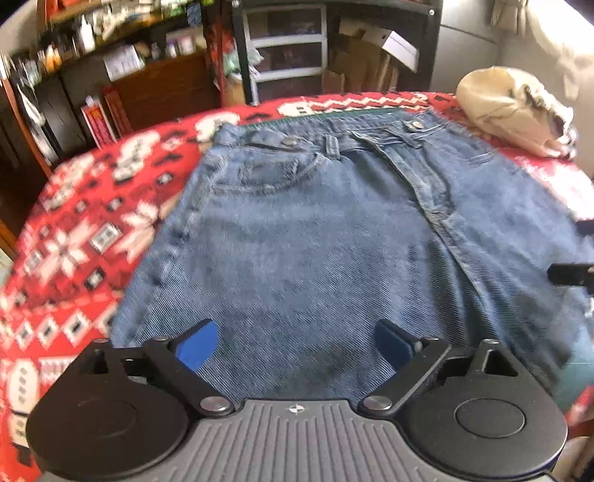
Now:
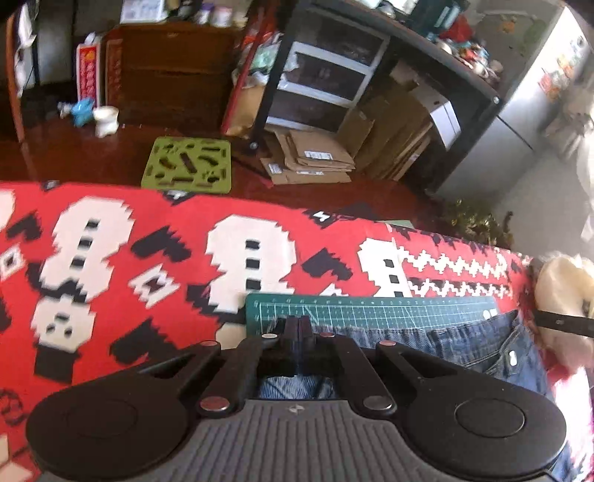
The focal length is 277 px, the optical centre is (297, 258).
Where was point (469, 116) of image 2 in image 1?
[420, 36]
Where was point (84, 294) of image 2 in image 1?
[139, 158]
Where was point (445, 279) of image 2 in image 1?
[349, 106]
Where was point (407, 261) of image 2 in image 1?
[315, 105]
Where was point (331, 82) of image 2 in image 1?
[296, 59]
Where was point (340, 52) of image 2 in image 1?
[292, 33]
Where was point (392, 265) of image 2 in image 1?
[302, 108]
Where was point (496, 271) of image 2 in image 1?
[411, 100]
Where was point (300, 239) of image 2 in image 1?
[242, 113]
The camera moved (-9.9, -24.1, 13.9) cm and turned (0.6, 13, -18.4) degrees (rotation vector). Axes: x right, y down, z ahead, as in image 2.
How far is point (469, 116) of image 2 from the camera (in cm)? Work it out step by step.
In image 1: (420, 36)
Lens distortion: too large to triangulate
Depth: about 98.5 cm
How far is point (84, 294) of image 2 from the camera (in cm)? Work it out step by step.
In image 1: (139, 158)
Lens distortion: too large to triangulate
Depth: about 14.2 cm
